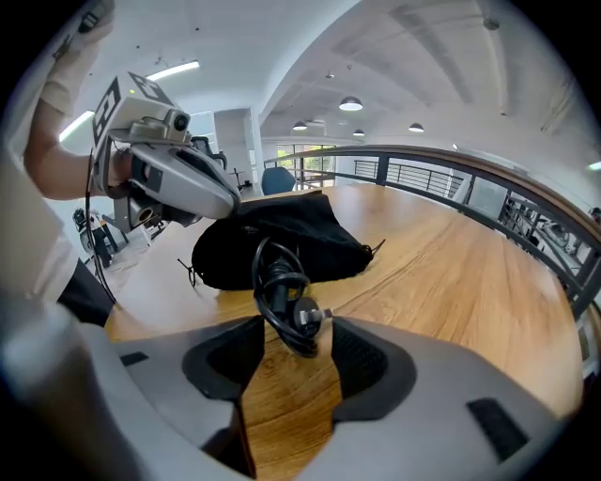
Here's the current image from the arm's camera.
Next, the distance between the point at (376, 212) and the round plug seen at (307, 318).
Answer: 0.344m
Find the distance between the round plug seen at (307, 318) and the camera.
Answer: 0.094m
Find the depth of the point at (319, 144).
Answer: 5.141m
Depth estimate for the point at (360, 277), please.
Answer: 0.165m
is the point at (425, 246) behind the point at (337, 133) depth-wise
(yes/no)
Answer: no
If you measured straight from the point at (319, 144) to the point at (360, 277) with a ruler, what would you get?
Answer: 6.604m
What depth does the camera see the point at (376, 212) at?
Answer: 0.342m
